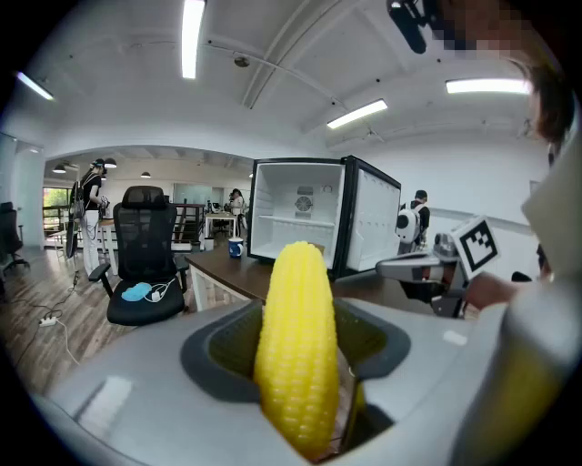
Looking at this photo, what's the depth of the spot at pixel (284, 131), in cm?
~302.3 centimetres.
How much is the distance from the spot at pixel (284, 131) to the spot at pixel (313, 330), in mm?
~3940 millimetres.
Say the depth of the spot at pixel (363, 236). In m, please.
~0.537 metres.
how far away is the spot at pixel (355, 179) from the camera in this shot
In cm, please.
~45.8 centimetres.
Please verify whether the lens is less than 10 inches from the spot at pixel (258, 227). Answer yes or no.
No.
